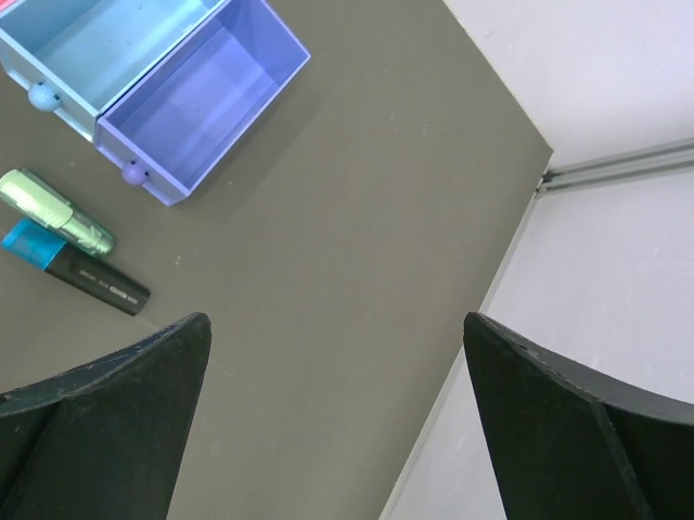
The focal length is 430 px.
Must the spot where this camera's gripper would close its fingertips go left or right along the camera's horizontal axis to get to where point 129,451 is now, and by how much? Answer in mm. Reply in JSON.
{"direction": "left", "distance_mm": 44}

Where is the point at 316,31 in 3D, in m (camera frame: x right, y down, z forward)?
(-0.033, -0.247, 0.448)

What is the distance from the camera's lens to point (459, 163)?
55.4cm

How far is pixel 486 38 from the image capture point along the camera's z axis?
1.834ft

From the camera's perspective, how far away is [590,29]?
48.6 centimetres

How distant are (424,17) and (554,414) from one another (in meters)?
0.557

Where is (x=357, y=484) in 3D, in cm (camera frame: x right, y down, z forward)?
(1.1, 24.4, 46.5)

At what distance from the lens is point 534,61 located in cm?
55.2

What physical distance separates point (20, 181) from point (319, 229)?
0.254 m

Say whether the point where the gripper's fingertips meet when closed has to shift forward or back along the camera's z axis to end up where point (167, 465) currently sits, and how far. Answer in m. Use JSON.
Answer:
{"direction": "back", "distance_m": 0.036}

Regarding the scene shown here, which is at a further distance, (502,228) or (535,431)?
(502,228)

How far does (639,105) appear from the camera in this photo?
20.90 inches

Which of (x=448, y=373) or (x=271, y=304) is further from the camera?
(x=448, y=373)

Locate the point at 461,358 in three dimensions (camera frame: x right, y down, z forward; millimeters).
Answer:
(149, 123, 553)

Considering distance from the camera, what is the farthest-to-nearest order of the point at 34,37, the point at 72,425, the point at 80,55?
the point at 80,55, the point at 34,37, the point at 72,425

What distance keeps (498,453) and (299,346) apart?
0.329 m

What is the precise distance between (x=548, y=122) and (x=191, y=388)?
2.126ft

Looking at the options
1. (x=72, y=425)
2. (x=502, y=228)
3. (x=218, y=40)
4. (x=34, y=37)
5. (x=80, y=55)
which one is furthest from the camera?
(x=502, y=228)

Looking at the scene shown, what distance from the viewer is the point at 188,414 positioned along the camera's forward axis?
0.127 metres

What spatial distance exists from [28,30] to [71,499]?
1.131ft

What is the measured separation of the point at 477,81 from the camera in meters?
0.574

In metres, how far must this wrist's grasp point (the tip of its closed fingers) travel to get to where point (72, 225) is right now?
0.276

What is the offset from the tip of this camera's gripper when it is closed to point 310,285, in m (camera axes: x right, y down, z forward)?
(-0.034, 0.002, 0.292)

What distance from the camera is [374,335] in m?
0.481

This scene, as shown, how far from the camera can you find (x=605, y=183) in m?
0.615

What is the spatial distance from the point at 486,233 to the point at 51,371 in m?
0.505
